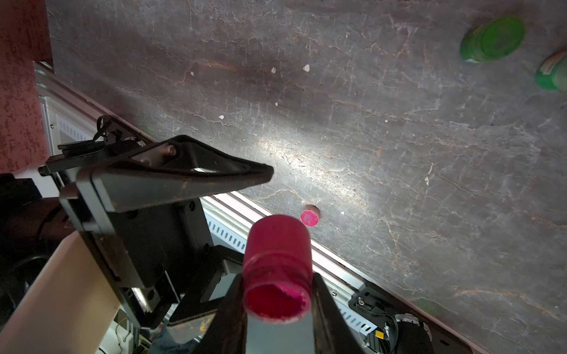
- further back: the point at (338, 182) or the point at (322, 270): The point at (322, 270)
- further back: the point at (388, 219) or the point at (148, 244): The point at (388, 219)
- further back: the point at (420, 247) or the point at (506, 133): The point at (420, 247)
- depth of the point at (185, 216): 14.7 centimeters
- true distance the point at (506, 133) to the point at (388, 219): 16.4 centimeters
